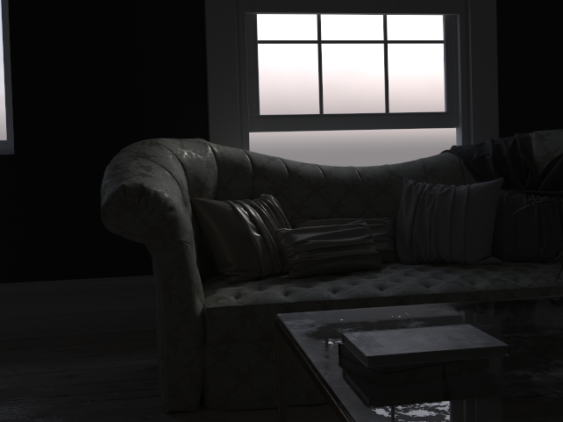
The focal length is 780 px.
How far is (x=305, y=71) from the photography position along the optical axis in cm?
481

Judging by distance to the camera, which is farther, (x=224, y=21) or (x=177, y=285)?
(x=224, y=21)

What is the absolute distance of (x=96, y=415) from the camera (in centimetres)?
321

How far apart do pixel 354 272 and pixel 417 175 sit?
0.86m

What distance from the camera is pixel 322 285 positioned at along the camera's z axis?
3.44 metres

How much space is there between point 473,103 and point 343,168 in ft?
3.59

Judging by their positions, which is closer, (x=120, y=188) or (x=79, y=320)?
(x=120, y=188)

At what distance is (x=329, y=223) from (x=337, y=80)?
1.17 metres

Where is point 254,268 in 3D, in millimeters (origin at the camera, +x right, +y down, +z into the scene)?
(-124, 269, 3654)

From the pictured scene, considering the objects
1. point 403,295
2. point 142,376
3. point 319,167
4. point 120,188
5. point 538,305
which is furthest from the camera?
point 319,167

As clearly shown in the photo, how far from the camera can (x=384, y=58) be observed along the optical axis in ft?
16.0

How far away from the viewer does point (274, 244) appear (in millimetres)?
3750

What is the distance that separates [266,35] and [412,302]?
217cm

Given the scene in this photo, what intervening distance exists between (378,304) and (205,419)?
2.78ft

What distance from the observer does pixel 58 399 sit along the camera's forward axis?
345cm

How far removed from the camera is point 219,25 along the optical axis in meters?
4.61

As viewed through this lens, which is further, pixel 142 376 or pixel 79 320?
pixel 79 320

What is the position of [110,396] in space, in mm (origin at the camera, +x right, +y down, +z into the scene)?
(-744, 808, 3465)

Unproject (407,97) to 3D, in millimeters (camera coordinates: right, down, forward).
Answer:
(805, -723, 4921)

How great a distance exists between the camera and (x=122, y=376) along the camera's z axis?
3761 millimetres

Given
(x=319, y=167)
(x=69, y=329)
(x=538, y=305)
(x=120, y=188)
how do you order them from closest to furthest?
(x=538, y=305) < (x=120, y=188) < (x=319, y=167) < (x=69, y=329)

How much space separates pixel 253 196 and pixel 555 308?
2.15m

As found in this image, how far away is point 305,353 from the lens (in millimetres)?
1822
